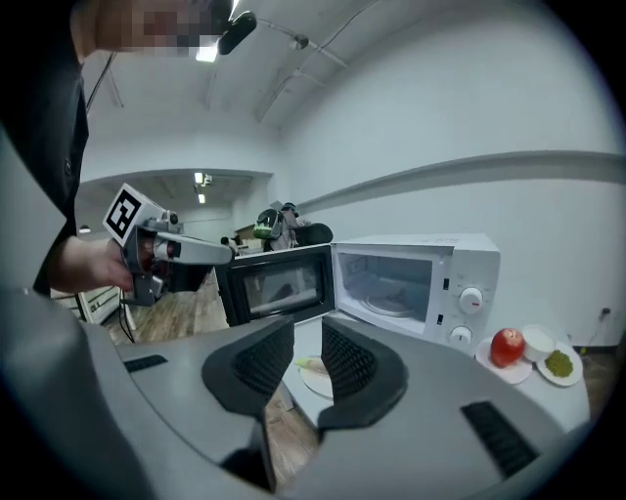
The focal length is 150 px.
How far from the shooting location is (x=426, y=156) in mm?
879

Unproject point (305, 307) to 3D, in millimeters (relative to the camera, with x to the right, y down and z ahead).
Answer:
(-18, 202, 470)

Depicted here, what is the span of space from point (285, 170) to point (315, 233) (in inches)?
87.64

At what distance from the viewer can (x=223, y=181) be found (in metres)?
4.415

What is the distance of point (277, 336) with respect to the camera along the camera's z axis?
8.4 cm

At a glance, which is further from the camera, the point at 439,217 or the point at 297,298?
the point at 439,217

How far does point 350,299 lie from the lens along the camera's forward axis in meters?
0.505

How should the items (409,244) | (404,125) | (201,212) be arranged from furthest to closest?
(201,212), (404,125), (409,244)

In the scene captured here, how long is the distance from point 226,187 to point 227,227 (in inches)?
57.89

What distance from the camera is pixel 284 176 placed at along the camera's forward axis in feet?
8.681

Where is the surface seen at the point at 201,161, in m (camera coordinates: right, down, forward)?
(-1.716, -1.324, 1.816)

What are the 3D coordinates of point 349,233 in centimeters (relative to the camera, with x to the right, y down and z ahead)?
(47.7, -15.3, 179.4)

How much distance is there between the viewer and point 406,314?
35.5cm

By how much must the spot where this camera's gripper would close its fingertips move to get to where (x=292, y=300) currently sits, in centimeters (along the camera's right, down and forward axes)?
(-5.1, 12.0, 34.8)

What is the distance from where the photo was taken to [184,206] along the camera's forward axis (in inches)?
156.62

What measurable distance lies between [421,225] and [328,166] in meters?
1.272

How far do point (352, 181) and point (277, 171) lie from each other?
170.2 cm

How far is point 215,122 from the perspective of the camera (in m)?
1.797

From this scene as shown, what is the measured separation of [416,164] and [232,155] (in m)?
2.595

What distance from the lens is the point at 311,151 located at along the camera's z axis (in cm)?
193.2

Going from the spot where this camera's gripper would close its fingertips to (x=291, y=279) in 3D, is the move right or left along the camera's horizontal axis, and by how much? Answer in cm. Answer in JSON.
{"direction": "left", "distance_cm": 5.2}

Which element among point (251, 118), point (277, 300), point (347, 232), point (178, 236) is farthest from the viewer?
point (251, 118)

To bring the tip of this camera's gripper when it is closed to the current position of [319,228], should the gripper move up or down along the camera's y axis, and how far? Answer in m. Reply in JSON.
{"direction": "up", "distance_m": 0.164}

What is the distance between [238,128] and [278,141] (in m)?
0.802

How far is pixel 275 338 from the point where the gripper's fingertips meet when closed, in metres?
0.029

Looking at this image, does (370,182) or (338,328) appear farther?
(370,182)

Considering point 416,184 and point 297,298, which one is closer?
point 297,298
